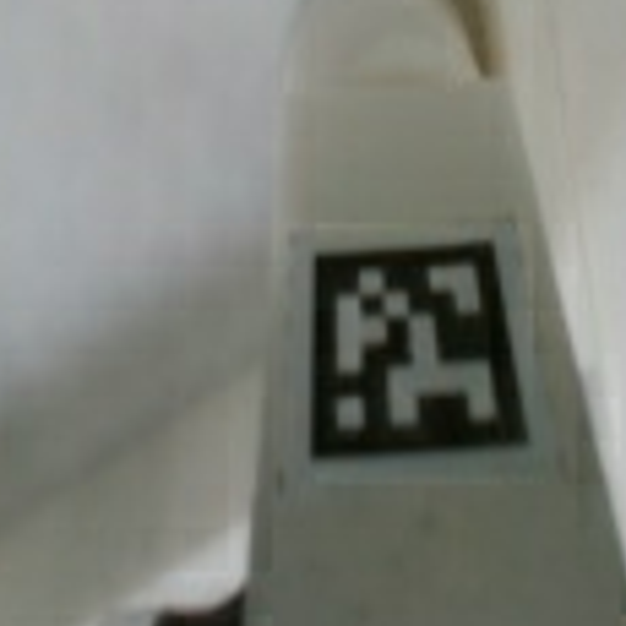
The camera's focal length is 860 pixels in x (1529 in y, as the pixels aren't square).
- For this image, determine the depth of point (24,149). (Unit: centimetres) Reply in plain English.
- The z-distance from the camera to point (24,149) is 15.0 centimetres.
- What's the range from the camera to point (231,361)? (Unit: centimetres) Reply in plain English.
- Point (231,361) lies at roughly 16.5 centimetres from the camera.
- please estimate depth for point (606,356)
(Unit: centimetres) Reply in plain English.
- Point (606,356) has a depth from the camera of 13.7 centimetres.
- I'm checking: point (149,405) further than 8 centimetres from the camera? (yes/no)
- yes
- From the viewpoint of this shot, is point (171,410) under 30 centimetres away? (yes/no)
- yes
